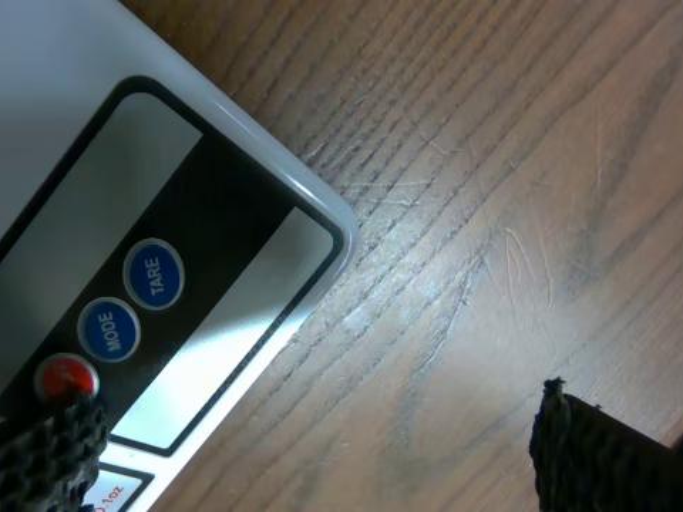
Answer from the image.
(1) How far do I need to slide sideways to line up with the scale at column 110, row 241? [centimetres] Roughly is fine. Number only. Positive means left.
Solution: 4
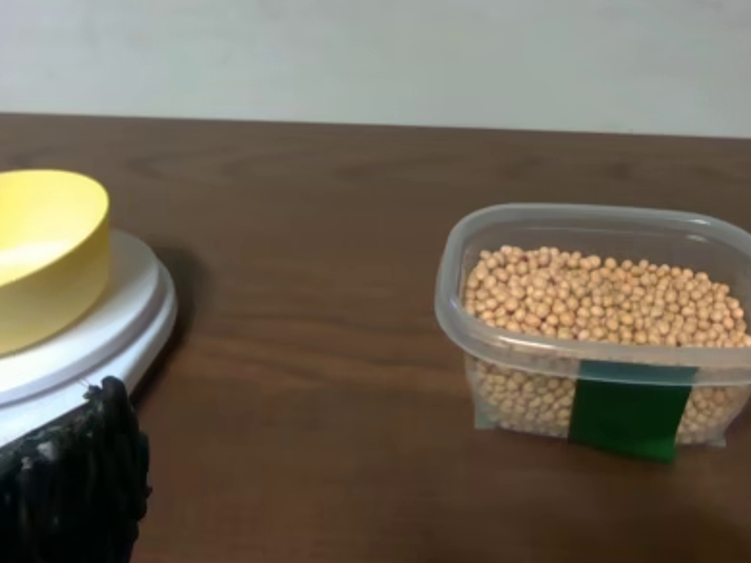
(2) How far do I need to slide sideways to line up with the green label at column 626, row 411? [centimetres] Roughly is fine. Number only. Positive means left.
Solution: -8
